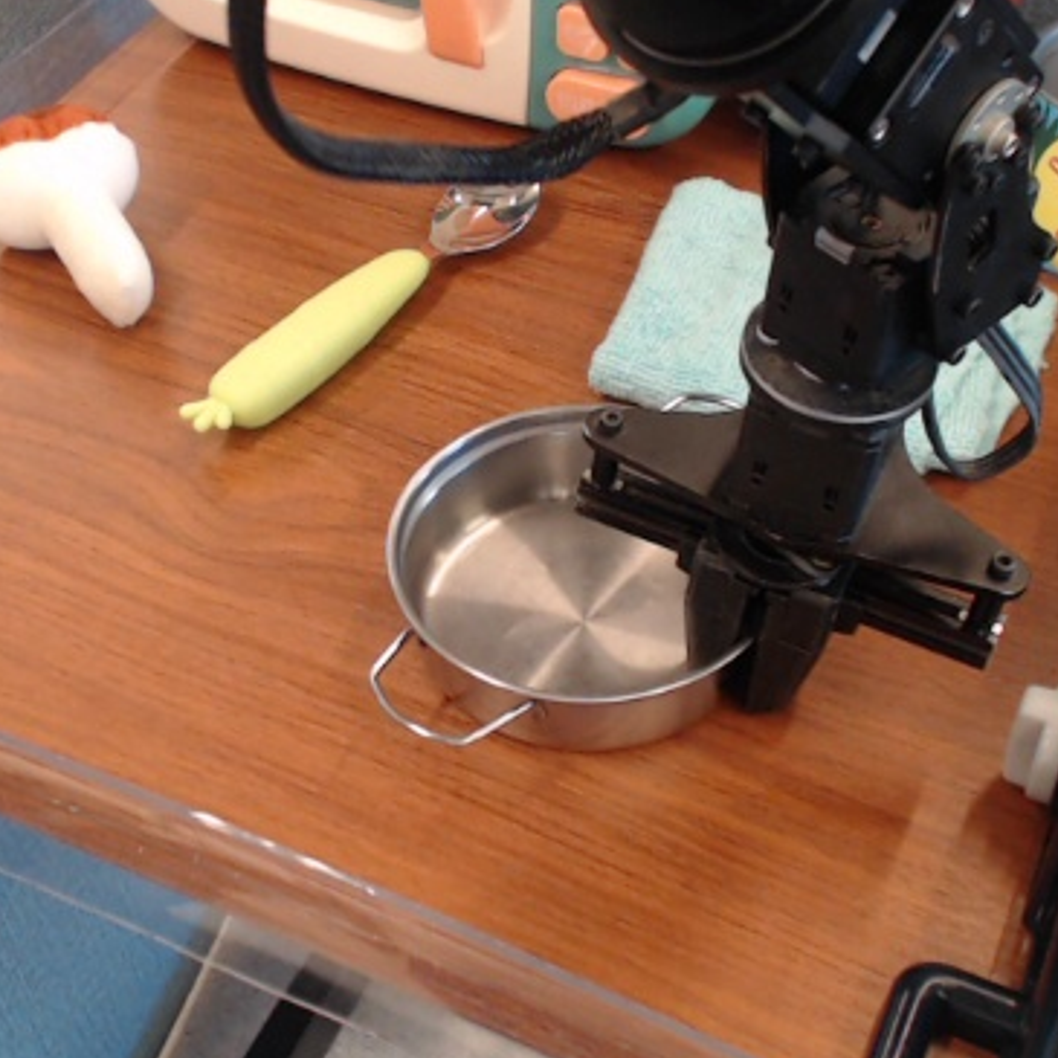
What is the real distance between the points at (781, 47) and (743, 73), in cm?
0.6
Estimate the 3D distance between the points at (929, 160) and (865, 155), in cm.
1.9
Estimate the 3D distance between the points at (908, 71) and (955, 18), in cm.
1.0
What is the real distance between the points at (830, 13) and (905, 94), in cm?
4.4
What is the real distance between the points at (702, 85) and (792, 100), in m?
0.03
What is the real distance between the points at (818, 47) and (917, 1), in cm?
4.7
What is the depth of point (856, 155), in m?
0.28
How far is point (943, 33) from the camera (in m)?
0.28
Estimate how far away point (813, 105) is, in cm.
27.4
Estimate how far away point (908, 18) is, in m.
0.28
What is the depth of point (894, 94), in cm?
27.8
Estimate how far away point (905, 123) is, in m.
0.28
